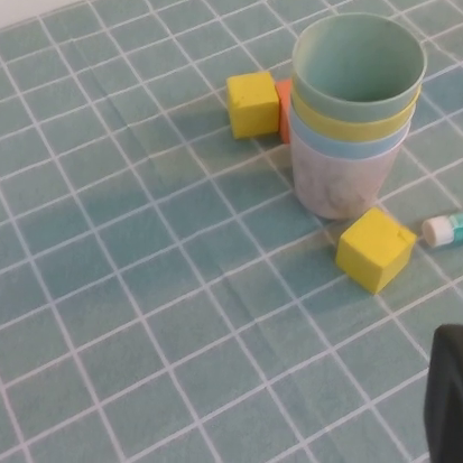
### Can I get the width of the green cup near 359,64?
7.3 cm

### What's the distance to the green cup near 359,64 from the camera position?
42.3 cm

